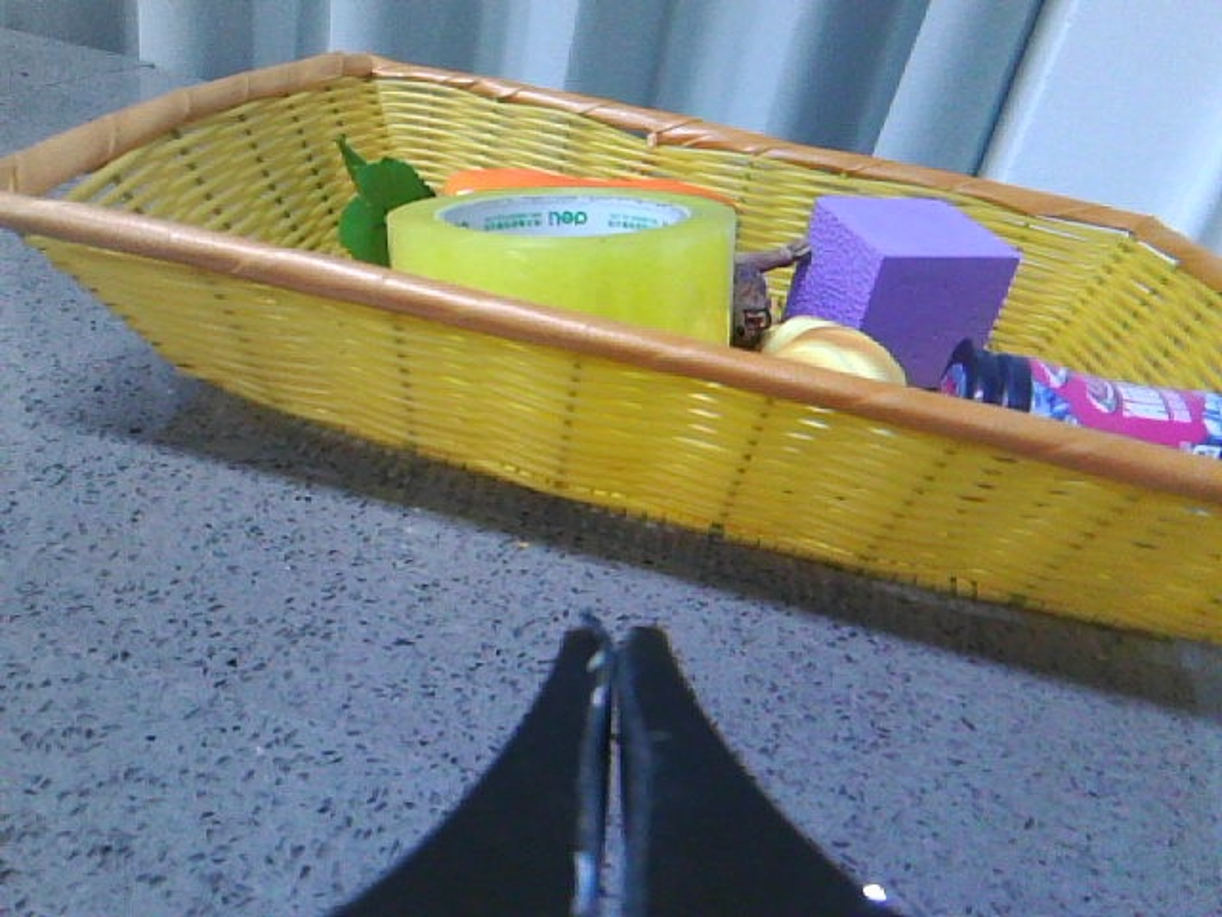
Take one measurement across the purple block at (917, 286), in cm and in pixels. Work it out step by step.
True size ≈ 7.9 cm
Edges: (811, 232), (992, 325)
Apparent size = √((992 − 811)² + (325 − 232)²) = 203 px
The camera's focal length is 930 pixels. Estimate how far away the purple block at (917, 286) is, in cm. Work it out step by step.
Depth = focal length × true size / apparent size = 930 × 7.9 / 203 = 36.2 cm
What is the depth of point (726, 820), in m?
0.073
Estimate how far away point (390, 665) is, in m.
0.205
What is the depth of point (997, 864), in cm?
18.9
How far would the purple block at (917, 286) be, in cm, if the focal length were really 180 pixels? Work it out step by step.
Depth = focal length × true size / apparent size = 180 × 7.9 / 203 = 7.0 cm
